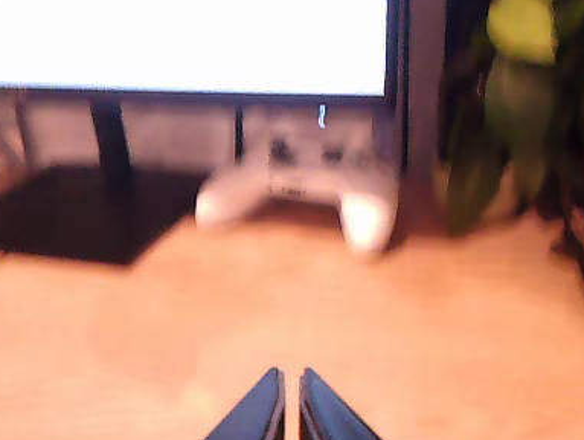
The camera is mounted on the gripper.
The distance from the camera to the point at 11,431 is 13 inches.
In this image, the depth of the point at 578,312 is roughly 16 inches.
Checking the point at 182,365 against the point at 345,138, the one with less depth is the point at 182,365.
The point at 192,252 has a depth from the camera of 20 inches.
